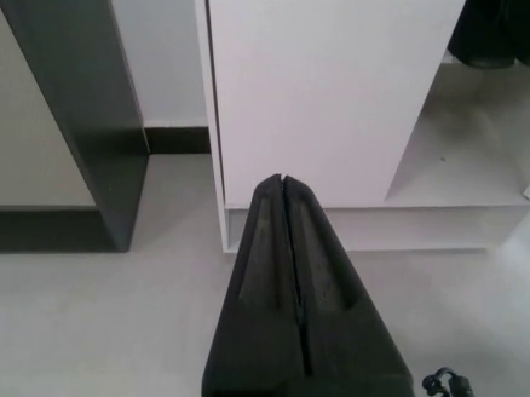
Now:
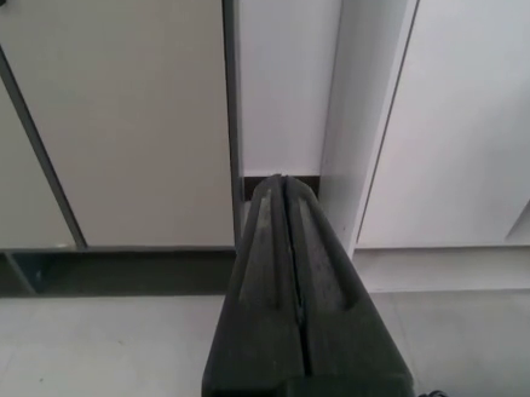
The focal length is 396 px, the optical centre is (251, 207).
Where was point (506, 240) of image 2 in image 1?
[386, 202]
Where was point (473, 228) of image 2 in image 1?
[347, 188]
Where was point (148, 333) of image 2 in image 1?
[23, 292]
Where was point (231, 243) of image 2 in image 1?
[92, 203]
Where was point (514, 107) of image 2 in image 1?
[357, 56]
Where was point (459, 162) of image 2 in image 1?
[310, 119]
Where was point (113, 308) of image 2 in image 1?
out of view
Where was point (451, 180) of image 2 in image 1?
[308, 138]
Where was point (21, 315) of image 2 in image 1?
out of view
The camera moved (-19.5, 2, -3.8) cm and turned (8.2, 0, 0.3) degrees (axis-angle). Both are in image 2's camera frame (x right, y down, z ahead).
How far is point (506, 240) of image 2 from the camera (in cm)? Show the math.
Same point in image 1: (386, 202)
Lens distortion: small
Without the rotation = (386, 202) rotated by (-8.2, 0, -0.3) degrees = (387, 258)
Parallax in x = 387 - 506 = -119 px
Pixels from centre = 387 - 251 = 136 px
Depth = (focal length * move right - pixels from centre * move ahead) / parallax = (396 * (-19.5) - 136 * (-3.8)) / (-119) = (-7722 - (-516.8)) / (-119) = -7205.2 / (-119) = 60.5 cm
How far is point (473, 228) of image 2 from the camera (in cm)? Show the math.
Same point in image 1: (347, 188)
Lens distortion: small
Without the rotation = (347, 188) rotated by (-8.2, 0, -0.3) degrees = (347, 244)
Parallax in x = 347 - 473 = -126 px
Pixels from centre = 347 - 251 = 96 px
Depth = (focal length * move right - pixels from centre * move ahead) / parallax = (396 * (-19.5) - 96 * (-3.8)) / (-126) = (-7722 - (-364.8)) / (-126) = -7357.2 / (-126) = 58.4 cm
